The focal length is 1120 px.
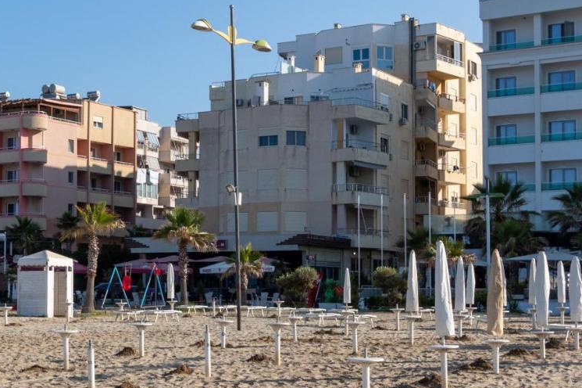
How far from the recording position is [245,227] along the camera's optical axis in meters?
68.0

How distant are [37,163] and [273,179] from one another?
1878 cm

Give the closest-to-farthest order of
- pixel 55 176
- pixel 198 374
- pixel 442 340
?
pixel 198 374, pixel 442 340, pixel 55 176

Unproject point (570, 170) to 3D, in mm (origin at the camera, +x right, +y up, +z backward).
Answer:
(16570, 1395, -68036)

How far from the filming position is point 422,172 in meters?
75.5

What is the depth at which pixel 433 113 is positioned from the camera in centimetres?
7746

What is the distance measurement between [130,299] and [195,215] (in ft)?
30.0

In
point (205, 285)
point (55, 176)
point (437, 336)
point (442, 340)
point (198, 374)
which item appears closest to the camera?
point (198, 374)

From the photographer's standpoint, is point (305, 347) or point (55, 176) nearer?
point (305, 347)

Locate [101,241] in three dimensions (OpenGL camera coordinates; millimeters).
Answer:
(-12626, -3162, -74133)

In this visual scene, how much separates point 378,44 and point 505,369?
5802 centimetres

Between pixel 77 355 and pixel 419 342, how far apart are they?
8919 millimetres

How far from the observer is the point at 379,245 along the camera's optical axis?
67.9m

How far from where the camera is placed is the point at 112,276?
5420cm

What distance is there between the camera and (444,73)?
7780 centimetres

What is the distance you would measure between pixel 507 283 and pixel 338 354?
31400 millimetres

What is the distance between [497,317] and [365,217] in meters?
43.8

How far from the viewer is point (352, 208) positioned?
224 feet

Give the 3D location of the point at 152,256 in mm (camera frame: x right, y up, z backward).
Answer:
(-8640, -3941, -69881)

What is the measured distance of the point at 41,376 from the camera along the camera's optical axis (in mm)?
19415

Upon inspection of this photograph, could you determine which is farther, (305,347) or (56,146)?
(56,146)

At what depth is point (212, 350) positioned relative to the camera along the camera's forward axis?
24825 mm

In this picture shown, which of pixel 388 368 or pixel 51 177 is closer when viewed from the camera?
pixel 388 368
